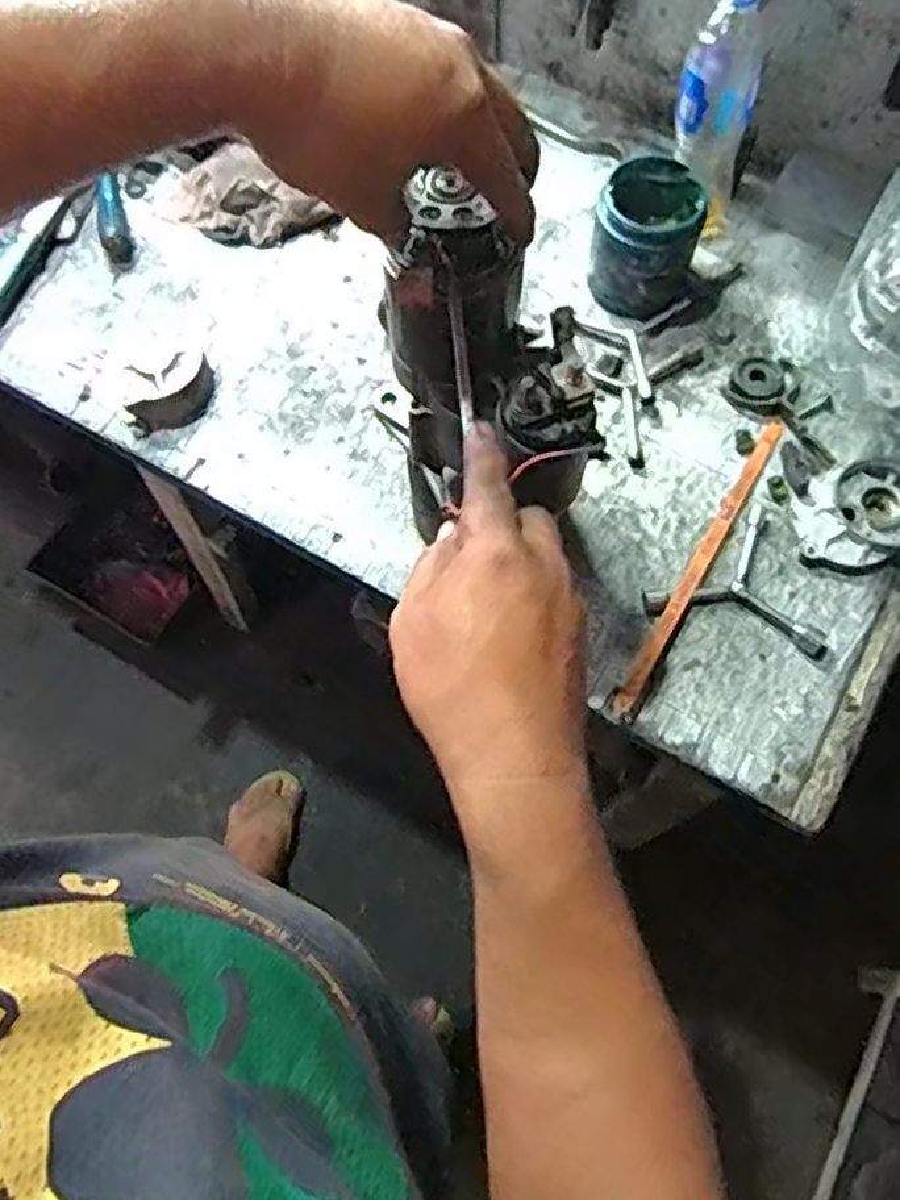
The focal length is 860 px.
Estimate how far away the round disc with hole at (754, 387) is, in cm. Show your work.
Edges: (722, 388), (787, 388)
Real size parallel to the image plane ≈ 5.8 cm
Apparent size = 787 - 722 = 65 px
Distance from the camera = focal length × real size / apparent size = 860 × 5.8 / 65 = 76.7 cm
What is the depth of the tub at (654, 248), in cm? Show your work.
Edges: (669, 157), (616, 316)
Real size parallel to the image plane ≈ 14.9 cm
Apparent size = √((669 - 616)² + (316 - 157)²) = 168 px
Distance from the camera = focal length × real size / apparent size = 860 × 14.9 / 168 = 76.3 cm
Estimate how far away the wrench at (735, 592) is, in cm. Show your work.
Edges: (753, 507), (823, 661)
Real size parallel to the image plane ≈ 13.5 cm
Apparent size = √((823 - 753)² + (661 - 507)²) = 169 px
Distance from the camera = focal length × real size / apparent size = 860 × 13.5 / 169 = 68.7 cm
